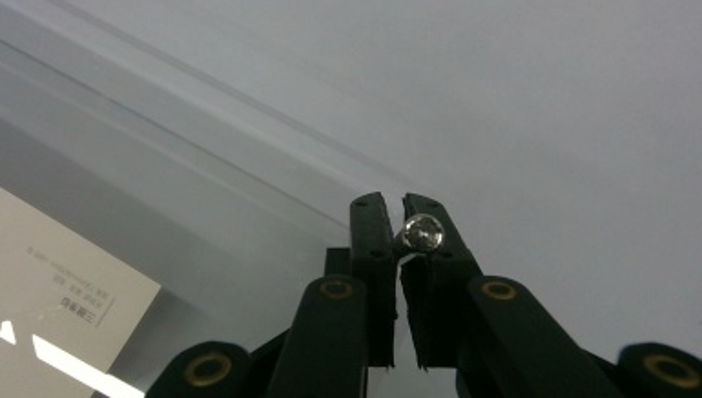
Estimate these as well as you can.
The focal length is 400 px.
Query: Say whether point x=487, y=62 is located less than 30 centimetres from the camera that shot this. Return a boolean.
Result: True
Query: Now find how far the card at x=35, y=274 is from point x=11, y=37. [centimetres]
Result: Around 10.1 centimetres.
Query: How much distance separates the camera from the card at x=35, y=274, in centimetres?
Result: It's 13.5 centimetres away.
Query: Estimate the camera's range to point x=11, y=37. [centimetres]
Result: Its depth is about 16.4 centimetres.
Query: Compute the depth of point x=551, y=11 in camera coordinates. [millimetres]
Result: Point x=551, y=11 sits about 185 millimetres away.
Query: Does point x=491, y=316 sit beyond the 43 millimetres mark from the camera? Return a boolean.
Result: True
